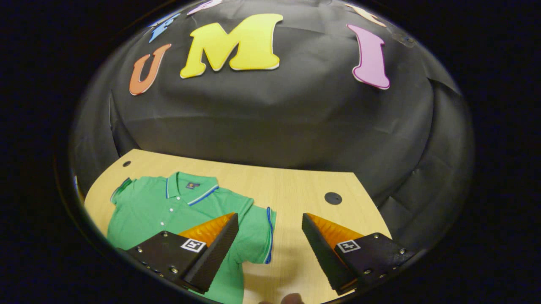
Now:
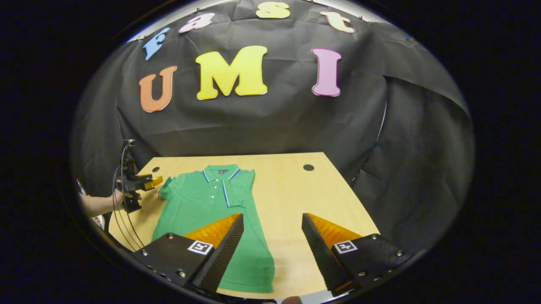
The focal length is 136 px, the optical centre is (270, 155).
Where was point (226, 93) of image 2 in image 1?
[217, 67]
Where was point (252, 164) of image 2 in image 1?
[243, 180]
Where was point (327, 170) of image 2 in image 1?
[360, 207]
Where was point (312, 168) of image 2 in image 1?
[339, 201]
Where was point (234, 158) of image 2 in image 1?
[218, 168]
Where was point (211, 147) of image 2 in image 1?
[191, 147]
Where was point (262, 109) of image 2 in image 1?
[268, 92]
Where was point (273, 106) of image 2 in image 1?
[288, 88]
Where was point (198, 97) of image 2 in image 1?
[182, 74]
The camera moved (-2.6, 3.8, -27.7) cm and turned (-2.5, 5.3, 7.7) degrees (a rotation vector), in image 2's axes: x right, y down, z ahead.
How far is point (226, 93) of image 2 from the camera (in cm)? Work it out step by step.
In image 1: (217, 67)
Lens distortion: too large to triangulate
Depth ≈ 56.0 cm
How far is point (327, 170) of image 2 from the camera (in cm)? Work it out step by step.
In image 1: (360, 207)
Lens distortion: too large to triangulate
Depth ≈ 59.9 cm
